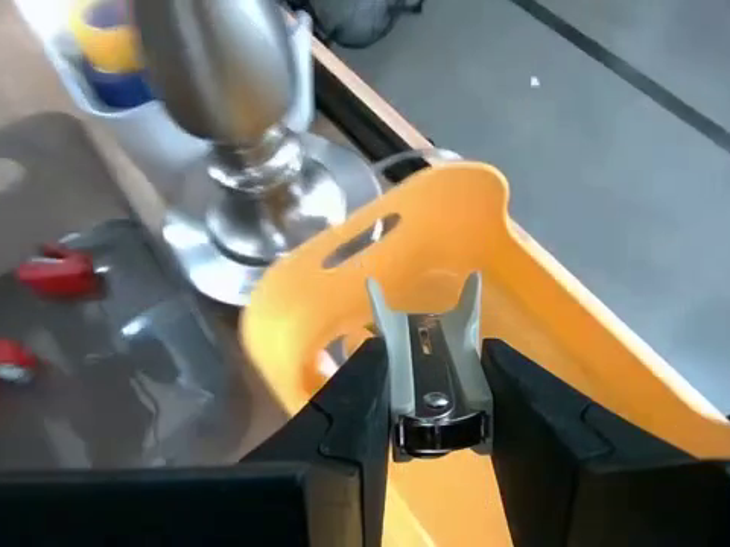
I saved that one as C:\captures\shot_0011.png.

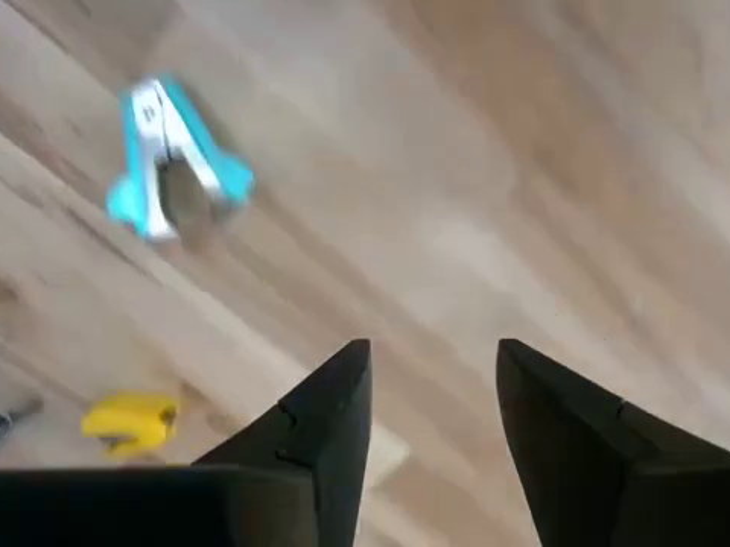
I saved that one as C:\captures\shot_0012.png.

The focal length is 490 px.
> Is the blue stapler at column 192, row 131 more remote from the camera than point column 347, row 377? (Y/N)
Y
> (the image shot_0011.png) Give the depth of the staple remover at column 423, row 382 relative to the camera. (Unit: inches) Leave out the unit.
4.0
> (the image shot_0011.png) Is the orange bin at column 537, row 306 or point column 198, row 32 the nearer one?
point column 198, row 32
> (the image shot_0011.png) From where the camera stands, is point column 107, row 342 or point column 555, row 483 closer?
point column 555, row 483
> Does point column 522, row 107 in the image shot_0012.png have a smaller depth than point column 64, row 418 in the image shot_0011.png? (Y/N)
Y
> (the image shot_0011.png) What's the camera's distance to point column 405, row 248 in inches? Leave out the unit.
10.4
